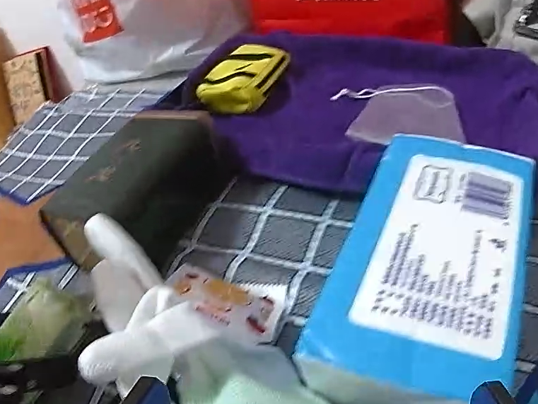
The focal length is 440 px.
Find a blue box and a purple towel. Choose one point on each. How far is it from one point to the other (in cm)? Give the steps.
Blue box: at (414, 320), depth ~ 17.1 cm
Purple towel: at (296, 141), depth ~ 29.4 cm
Offset in the image plane ~ 12.1 cm
Depth offset = 29.4 - 17.1 = 12.3 cm
Distance = sqrt(offset in the image plane**2 + depth offset**2) = sqrt(12.1**2 + 12.3**2) = 17.3 cm
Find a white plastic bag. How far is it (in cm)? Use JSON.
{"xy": [143, 7], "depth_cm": 39.0}
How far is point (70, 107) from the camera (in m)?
0.474
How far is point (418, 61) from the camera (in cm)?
40.2
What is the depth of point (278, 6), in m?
0.432
